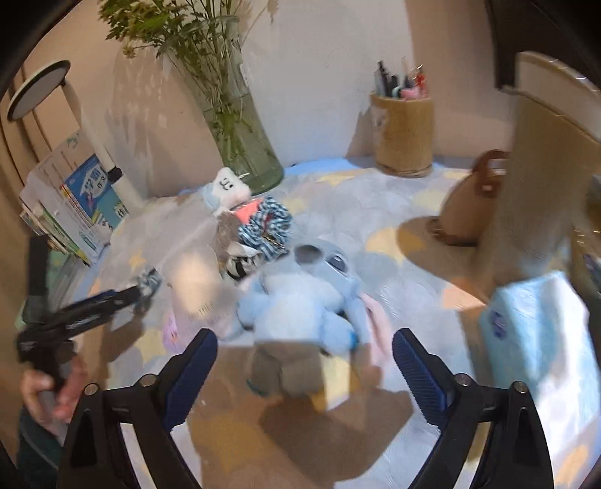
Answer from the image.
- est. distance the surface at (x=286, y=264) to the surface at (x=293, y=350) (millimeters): 61
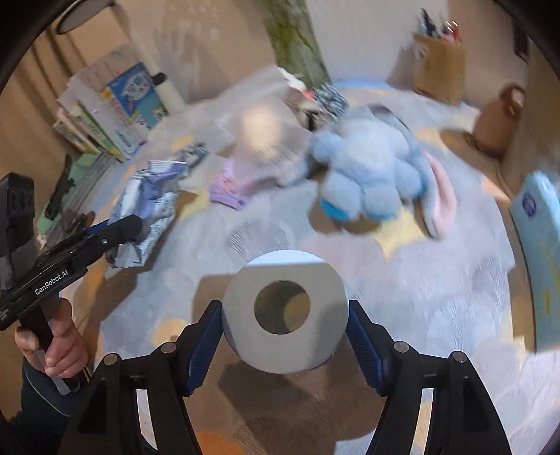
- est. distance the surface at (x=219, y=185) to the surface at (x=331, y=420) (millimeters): 200
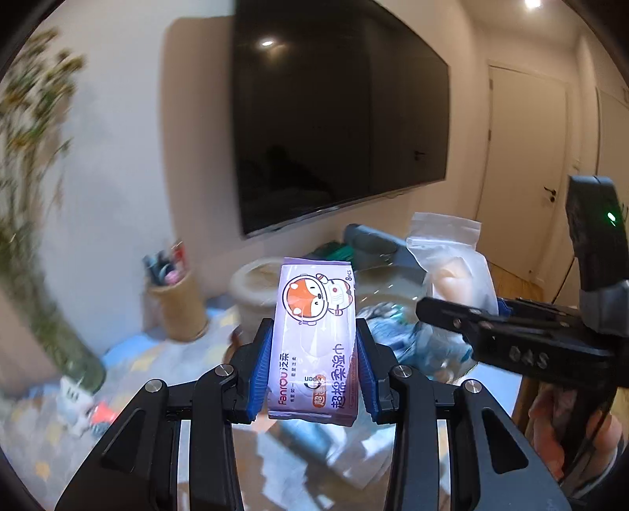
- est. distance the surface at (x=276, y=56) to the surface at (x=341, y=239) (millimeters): 527
